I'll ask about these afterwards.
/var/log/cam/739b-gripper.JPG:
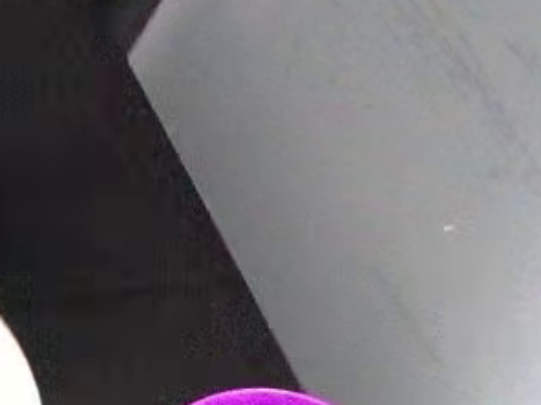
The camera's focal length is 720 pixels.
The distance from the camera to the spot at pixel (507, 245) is 69.4 centimeters.
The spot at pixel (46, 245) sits 41.0 centimeters from the camera.
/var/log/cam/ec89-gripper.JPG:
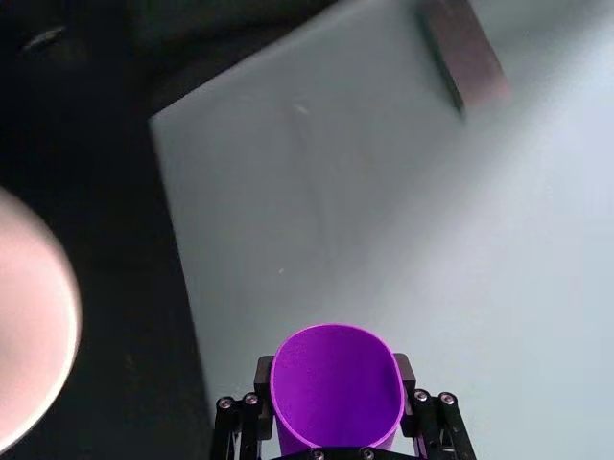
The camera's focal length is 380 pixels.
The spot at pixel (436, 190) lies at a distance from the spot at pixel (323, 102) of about 29.6 centimeters.
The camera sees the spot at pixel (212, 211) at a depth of 81.8 centimeters.
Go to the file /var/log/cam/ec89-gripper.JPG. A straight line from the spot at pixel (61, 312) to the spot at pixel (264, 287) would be 54.7 centimeters long.
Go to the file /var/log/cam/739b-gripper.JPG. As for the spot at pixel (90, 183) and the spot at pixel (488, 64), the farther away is the spot at pixel (488, 64).
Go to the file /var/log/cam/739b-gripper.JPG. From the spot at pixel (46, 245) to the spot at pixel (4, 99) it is 11.2 centimeters.
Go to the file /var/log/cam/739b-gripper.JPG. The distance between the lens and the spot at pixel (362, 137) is 78.3 centimeters.
